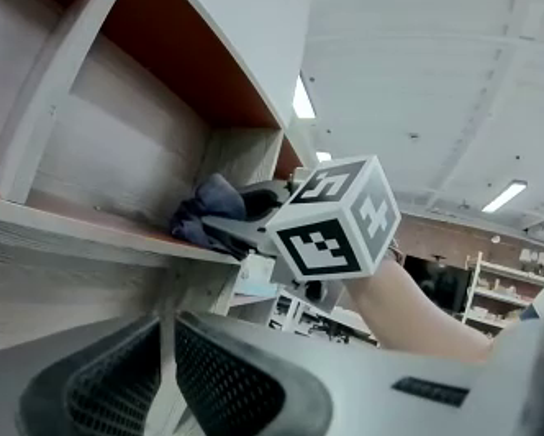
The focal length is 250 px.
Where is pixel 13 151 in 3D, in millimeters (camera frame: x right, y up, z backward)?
(-152, 39, -91)

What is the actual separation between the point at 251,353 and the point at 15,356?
75 millimetres

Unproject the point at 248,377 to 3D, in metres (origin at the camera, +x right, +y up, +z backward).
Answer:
(-0.004, -0.049, -0.072)

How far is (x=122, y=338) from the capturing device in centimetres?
7.3

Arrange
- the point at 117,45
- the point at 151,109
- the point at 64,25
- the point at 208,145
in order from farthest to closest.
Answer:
the point at 208,145 > the point at 151,109 > the point at 117,45 > the point at 64,25

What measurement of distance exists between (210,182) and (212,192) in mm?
17

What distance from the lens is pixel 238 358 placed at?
2.97 inches

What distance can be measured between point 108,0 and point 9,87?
145 millimetres

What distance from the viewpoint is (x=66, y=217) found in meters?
0.116

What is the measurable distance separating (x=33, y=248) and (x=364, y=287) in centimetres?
34.3

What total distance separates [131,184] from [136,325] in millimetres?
265

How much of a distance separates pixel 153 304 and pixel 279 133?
35.8 centimetres

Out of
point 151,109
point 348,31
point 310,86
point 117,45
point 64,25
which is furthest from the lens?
point 310,86

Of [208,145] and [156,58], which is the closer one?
[156,58]

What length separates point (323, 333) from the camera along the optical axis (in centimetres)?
379.6

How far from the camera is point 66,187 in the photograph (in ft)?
0.681

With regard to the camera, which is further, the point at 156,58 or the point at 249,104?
the point at 249,104

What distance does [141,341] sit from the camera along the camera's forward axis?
0.083 m

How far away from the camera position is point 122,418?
0.067m

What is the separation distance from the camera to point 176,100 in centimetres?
33.4

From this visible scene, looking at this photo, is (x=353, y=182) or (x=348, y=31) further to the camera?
(x=348, y=31)

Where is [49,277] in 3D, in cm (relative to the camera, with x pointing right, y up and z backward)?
(-24.7, -8.1, -20.6)

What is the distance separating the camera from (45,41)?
136mm
